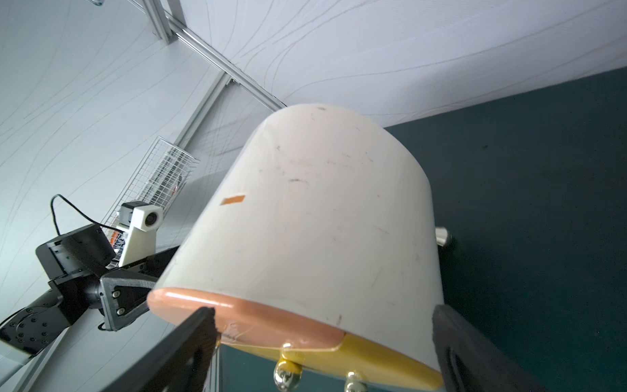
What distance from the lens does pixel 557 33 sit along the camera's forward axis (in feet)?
0.812

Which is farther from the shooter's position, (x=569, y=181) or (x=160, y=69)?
(x=160, y=69)

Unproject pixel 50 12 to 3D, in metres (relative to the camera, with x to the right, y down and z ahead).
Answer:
(-0.672, -0.437, 0.583)

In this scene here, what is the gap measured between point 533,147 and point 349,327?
294mm

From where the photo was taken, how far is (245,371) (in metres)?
0.497

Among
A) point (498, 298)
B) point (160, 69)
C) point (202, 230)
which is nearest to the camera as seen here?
point (202, 230)

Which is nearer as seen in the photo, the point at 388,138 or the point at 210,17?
the point at 388,138

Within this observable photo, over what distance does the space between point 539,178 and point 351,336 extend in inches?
10.34

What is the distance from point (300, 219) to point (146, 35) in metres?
0.839

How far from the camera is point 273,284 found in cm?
10.7

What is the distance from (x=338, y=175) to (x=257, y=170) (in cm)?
5.4

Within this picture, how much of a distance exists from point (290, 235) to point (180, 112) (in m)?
0.736

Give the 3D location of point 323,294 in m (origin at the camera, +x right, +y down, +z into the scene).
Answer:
(0.005, 0.043, 0.107)

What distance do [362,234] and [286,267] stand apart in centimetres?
4.5

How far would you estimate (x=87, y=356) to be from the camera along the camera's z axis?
2.259ft

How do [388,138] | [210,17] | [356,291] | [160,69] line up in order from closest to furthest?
1. [356,291]
2. [388,138]
3. [210,17]
4. [160,69]

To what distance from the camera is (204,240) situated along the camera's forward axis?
0.130m

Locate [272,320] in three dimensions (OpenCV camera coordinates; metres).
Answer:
(-0.018, 0.052, 0.102)

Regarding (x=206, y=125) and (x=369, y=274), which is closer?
(x=369, y=274)

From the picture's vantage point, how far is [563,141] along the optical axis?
23.2 centimetres

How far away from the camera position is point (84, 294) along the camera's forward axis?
337 mm

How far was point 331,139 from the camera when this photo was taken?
163 mm

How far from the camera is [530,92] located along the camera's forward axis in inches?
11.40
